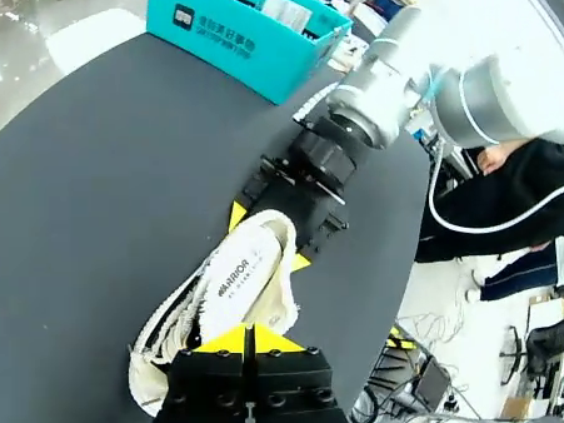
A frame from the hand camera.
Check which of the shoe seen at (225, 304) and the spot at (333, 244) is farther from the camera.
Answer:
spot at (333, 244)
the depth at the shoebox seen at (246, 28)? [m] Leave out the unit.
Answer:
0.334
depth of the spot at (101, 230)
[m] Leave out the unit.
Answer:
0.257
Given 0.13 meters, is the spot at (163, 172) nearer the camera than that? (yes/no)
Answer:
No
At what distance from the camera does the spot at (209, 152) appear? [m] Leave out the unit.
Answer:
0.351
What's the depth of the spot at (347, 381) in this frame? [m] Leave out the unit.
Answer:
0.302
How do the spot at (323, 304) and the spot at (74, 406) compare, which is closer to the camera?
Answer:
spot at (74, 406)
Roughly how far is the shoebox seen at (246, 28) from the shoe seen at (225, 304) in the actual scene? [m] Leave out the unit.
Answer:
0.389
